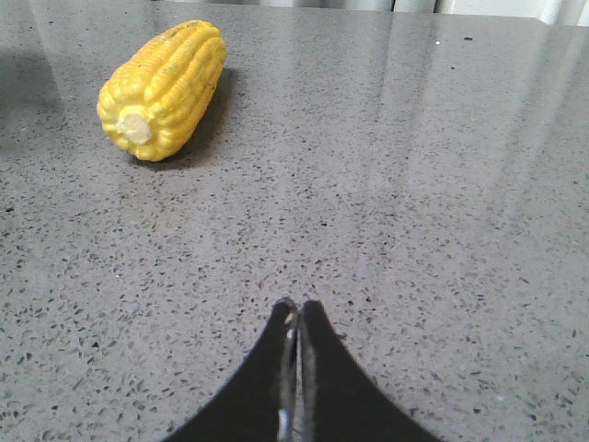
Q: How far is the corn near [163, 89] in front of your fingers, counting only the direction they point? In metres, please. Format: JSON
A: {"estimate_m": 0.141}
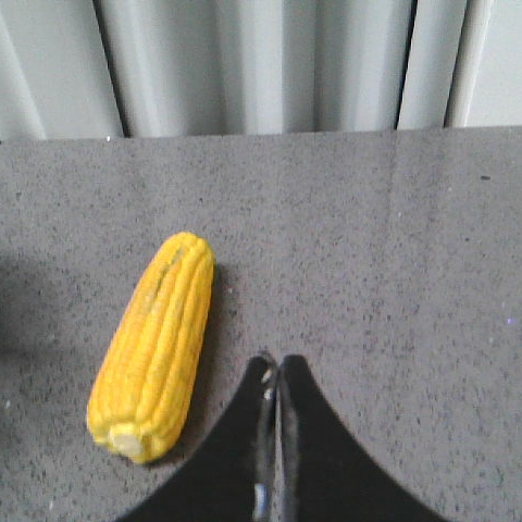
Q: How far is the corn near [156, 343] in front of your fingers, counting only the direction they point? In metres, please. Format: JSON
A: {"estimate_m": 0.148}
